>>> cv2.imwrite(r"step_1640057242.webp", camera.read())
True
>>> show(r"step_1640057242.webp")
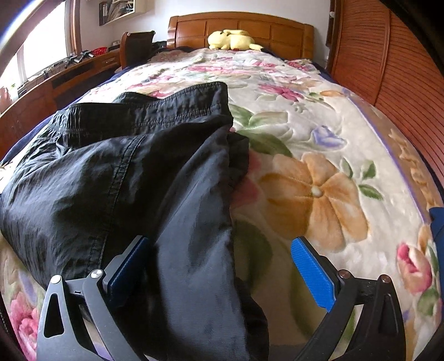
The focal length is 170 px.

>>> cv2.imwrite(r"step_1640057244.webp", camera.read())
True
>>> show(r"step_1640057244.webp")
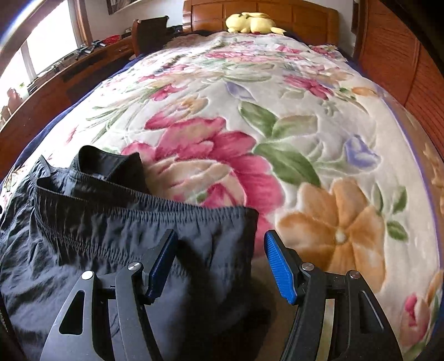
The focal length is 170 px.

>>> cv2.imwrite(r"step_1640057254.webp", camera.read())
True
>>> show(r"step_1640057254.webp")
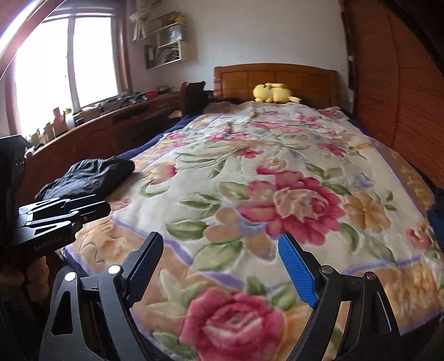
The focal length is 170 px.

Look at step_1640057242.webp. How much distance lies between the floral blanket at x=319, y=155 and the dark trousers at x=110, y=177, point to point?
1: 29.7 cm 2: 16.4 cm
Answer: 1
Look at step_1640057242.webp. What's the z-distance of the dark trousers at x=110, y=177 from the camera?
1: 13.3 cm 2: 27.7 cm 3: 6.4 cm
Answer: 1
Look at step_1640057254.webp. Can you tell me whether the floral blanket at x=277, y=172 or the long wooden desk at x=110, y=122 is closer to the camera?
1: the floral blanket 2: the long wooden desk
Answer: 1
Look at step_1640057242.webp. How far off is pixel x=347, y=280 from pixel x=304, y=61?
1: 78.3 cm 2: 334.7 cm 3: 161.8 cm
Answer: 3
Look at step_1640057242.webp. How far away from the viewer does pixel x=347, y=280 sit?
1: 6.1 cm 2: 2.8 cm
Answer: 1
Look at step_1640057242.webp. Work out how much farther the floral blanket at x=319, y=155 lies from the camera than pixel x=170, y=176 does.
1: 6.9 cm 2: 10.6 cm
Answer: 2
